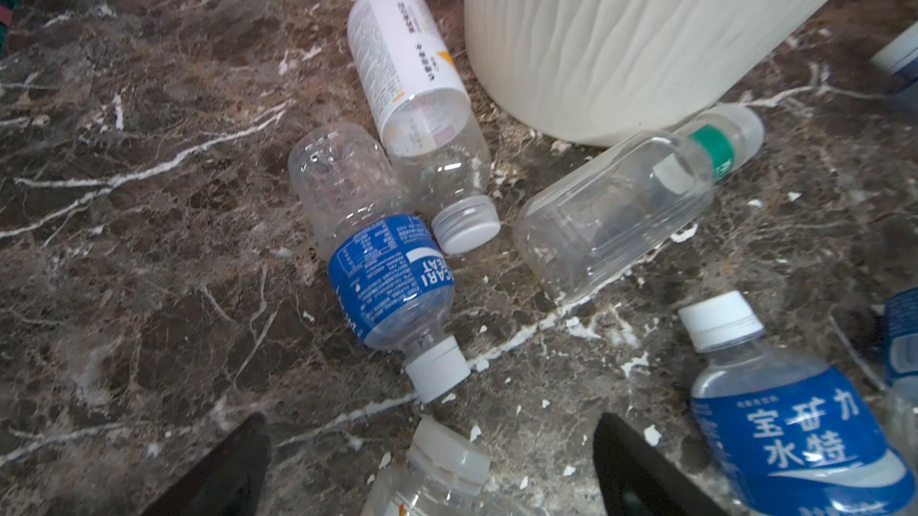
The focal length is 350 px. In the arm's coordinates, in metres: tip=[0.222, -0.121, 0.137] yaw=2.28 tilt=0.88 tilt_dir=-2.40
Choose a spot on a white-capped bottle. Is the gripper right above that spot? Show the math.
White-capped bottle: at (425, 503)
Going straight down, the gripper lands at: (431, 417)
Offset right in the picture ≈ -0.003 m
Offset up in the picture ≈ -0.031 m
Picture right, in the arm's axes = (cos(yaw), sin(yaw)) = (cos(2.28), sin(2.28)) = (-0.651, 0.759)
Picture up, in the arm's axes = (-sin(yaw), cos(yaw)) = (-0.759, -0.651)
Move = offset right * picture right + offset up * picture up = -0.003 * (-0.651, 0.759) + (-0.031) * (-0.759, -0.651) = (0.025, 0.018) m
Target = tip + move = (0.222, -0.121) + (0.025, 0.018) = (0.247, -0.103) m
Distance to move = sqrt(0.025^2 + 0.018^2) = 0.031 m
Lined up (within 0.02 m)? 0.031 >= 0.02, so no
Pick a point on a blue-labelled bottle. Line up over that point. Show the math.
Blue-labelled bottle: at (390, 277)
Going straight down, the gripper lands at: (431, 417)
Offset right in the picture ≈ -0.019 m
Offset up in the picture ≈ 0.060 m
Picture right, in the arm's axes = (cos(yaw), sin(yaw)) = (cos(2.28), sin(2.28)) = (-0.651, 0.759)
Picture up, in the arm's axes = (-sin(yaw), cos(yaw)) = (-0.759, -0.651)
Move = offset right * picture right + offset up * picture up = -0.019 * (-0.651, 0.759) + 0.060 * (-0.759, -0.651) = (-0.033, -0.053) m
Target = tip + move = (0.222, -0.121) + (-0.033, -0.053) = (0.189, -0.174) m
Distance to move = sqrt((-0.033)^2 + (-0.053)^2) = 0.062 m
Already lined up (within 0.02 m)? 0.062 >= 0.02, so no
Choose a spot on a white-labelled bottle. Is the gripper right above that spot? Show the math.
White-labelled bottle: at (408, 55)
Going straight down, the gripper lands at: (431, 417)
Offset right in the picture ≈ -0.011 m
Offset up in the picture ≈ 0.196 m
Picture right, in the arm's axes = (cos(yaw), sin(yaw)) = (cos(2.28), sin(2.28)) = (-0.651, 0.759)
Picture up, in the arm's axes = (-sin(yaw), cos(yaw)) = (-0.759, -0.651)
Move = offset right * picture right + offset up * picture up = -0.011 * (-0.651, 0.759) + 0.196 * (-0.759, -0.651) = (-0.142, -0.136) m
Target = tip + move = (0.222, -0.121) + (-0.142, -0.136) = (0.080, -0.257) m
Distance to move = sqrt((-0.142)^2 + (-0.136)^2) = 0.197 m
Lined up (within 0.02 m)? 0.197 >= 0.02, so no
